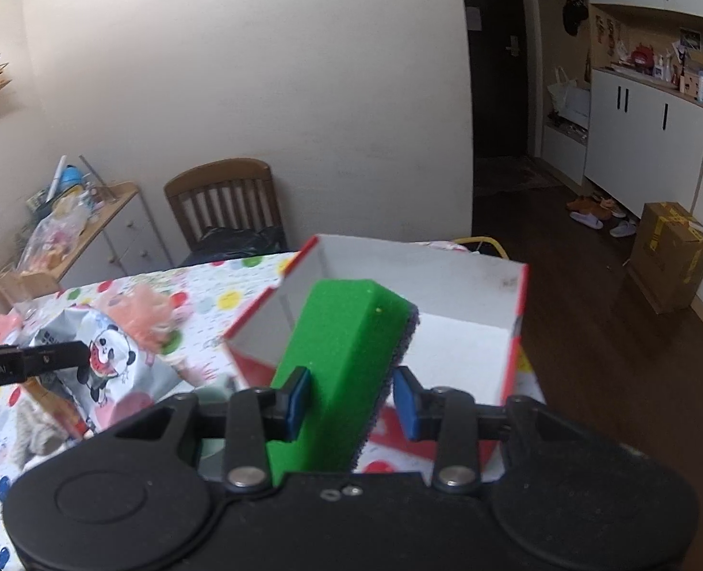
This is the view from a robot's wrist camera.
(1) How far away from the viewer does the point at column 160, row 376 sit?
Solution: 203 mm from the camera.
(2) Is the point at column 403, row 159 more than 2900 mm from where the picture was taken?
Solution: no
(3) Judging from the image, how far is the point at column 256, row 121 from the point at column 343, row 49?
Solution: Estimated: 382 mm.
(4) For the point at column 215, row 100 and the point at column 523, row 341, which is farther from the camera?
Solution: It's the point at column 523, row 341.
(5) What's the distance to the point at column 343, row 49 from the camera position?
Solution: Looks like 964 mm.
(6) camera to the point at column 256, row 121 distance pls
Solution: It's roughly 1098 mm from the lens.
